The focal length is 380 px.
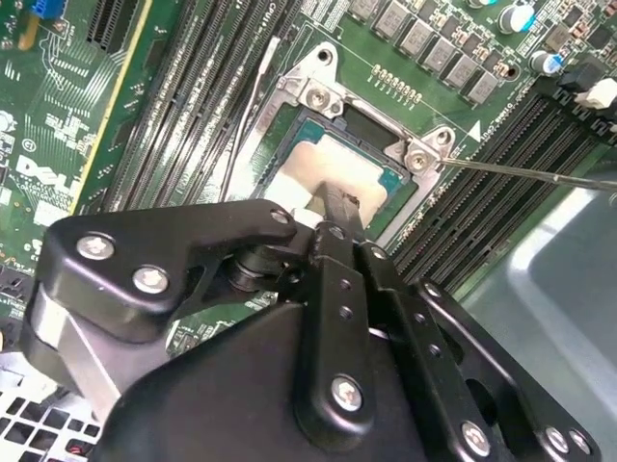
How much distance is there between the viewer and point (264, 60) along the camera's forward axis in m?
0.136

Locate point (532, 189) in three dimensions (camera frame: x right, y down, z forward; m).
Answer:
(0.097, -0.017, 0.163)

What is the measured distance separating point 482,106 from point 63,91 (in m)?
0.160

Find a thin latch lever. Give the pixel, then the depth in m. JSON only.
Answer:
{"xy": [520, 172], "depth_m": 0.118}

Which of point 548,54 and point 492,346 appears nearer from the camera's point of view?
point 492,346

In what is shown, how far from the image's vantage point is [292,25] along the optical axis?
5.19 inches

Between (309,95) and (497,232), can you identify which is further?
(497,232)

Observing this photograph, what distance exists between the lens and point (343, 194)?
0.152 metres

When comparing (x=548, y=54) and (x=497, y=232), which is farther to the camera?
(x=497, y=232)

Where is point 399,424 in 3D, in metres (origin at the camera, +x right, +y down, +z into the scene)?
(0.017, 0.036, 0.069)

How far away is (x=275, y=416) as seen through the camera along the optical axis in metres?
0.059

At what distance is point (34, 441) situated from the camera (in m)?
0.217

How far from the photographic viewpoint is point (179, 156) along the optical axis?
152 mm

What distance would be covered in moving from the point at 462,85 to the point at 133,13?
0.120 meters

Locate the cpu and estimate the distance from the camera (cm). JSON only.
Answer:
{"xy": [338, 166], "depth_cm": 15.0}

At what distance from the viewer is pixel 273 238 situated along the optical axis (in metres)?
0.105

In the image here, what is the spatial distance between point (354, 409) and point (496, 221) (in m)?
0.138

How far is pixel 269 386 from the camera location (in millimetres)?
64

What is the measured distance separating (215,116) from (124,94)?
35 millimetres
